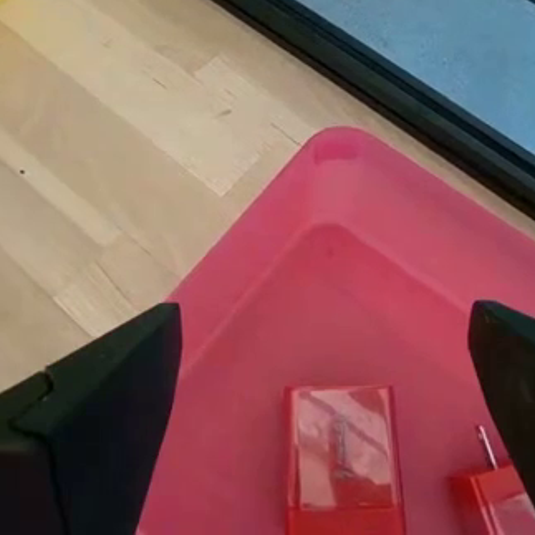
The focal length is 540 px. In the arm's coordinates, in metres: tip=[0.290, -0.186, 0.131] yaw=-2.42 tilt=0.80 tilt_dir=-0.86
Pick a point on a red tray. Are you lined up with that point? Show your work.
Red tray: pixel (303, 287)
Where the gripper would land if it went straight down: (303, 408)
Offset right in the picture ≈ 0.002 m
Offset up in the picture ≈ 0.062 m
Picture right, in the arm's axes = (cos(yaw), sin(yaw)) = (cos(-2.42), sin(-2.42)) = (-0.751, -0.661)
Picture up, in the arm's axes = (-sin(yaw), cos(yaw)) = (0.661, -0.751)
Move = offset right × picture right + offset up × picture up = 0.002 × (-0.751, -0.661) + 0.062 × (0.661, -0.751) = (0.039, -0.048) m
Target = tip + move = (0.290, -0.186) + (0.039, -0.048) = (0.329, -0.234) m
Distance to move = √(0.039² + (-0.048)²) = 0.062 m
Lined up (within 0.02 m)? 0.062 ≥ 0.02, so no
